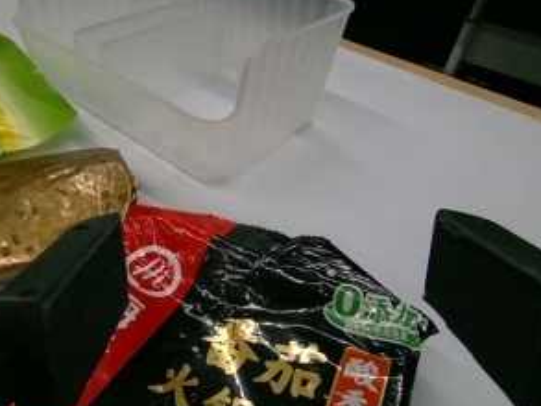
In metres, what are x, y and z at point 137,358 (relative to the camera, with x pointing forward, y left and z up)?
(0.143, 0.049, -0.057)

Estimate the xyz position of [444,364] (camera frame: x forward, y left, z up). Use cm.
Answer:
(19.1, -8.0, -7.5)

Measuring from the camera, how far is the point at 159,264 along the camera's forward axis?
18.0 centimetres

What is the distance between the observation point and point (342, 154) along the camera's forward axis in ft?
1.005

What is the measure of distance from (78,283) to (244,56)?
0.316 metres

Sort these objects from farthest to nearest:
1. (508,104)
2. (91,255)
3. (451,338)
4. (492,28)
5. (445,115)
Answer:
(492,28)
(508,104)
(445,115)
(451,338)
(91,255)

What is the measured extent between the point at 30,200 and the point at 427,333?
0.639 ft

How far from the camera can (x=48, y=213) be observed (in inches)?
7.61

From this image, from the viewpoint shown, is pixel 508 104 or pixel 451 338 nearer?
pixel 451 338

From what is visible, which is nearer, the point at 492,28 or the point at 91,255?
the point at 91,255

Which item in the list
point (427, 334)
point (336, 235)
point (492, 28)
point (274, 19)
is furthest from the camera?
point (492, 28)

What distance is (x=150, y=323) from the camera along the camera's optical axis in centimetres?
15.7

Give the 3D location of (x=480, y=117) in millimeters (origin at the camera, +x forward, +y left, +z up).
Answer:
(374, -189, 77)

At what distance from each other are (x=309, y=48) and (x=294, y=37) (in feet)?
0.085

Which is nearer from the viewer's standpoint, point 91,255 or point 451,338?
point 91,255

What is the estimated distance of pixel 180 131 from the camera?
239 mm

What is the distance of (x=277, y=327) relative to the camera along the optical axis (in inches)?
6.46

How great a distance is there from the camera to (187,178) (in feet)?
0.866

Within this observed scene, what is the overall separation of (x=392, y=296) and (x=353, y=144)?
0.554 feet

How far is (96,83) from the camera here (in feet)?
0.887

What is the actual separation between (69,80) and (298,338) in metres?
0.258

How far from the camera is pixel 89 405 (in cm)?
12.5
